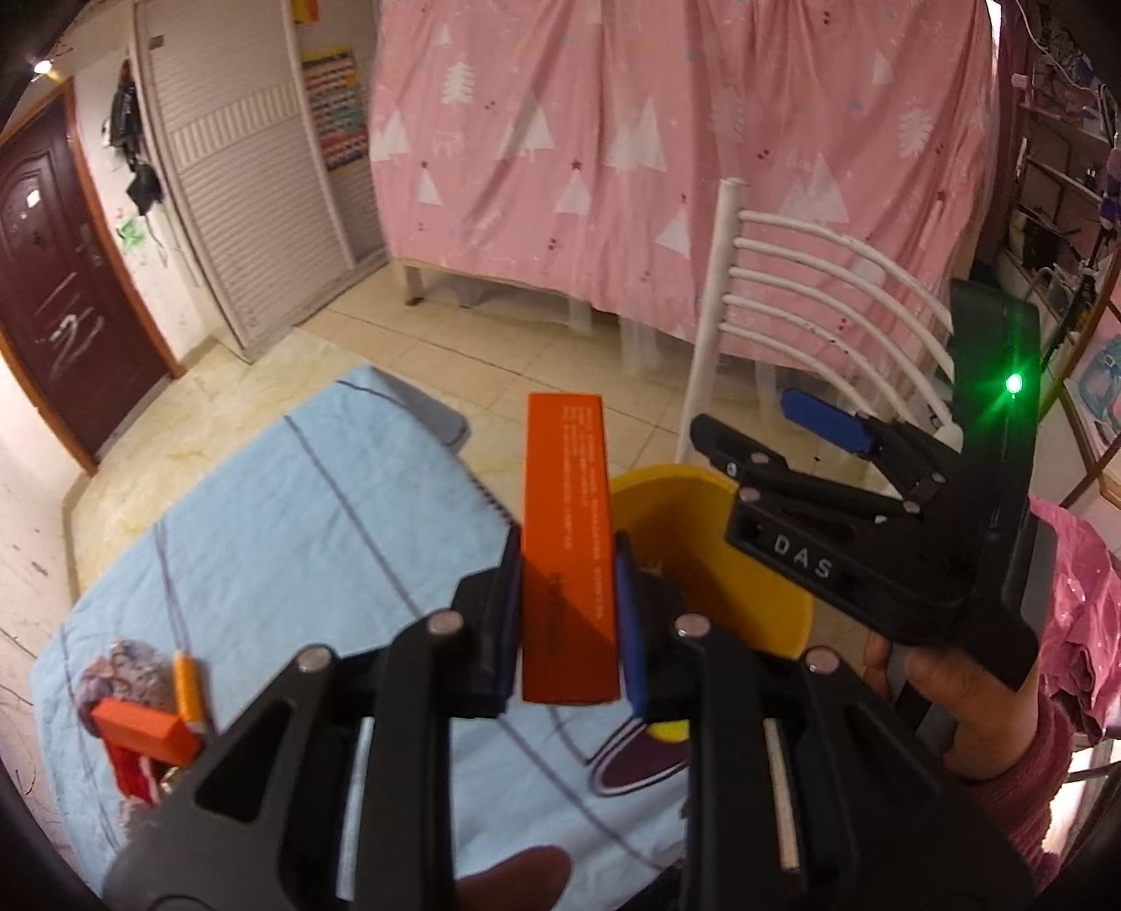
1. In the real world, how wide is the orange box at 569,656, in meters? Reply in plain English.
The physical width of the orange box at 569,656 comes out to 0.023 meters.
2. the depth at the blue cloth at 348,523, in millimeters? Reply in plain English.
The estimated depth of the blue cloth at 348,523 from the camera is 245 millimeters.
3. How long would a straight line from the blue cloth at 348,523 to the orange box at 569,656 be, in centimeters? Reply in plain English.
Straight-line distance, the blue cloth at 348,523 to the orange box at 569,656: 20.6 centimeters.
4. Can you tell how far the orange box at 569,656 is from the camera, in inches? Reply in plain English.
In this image, the depth of the orange box at 569,656 is roughly 3.7 inches.
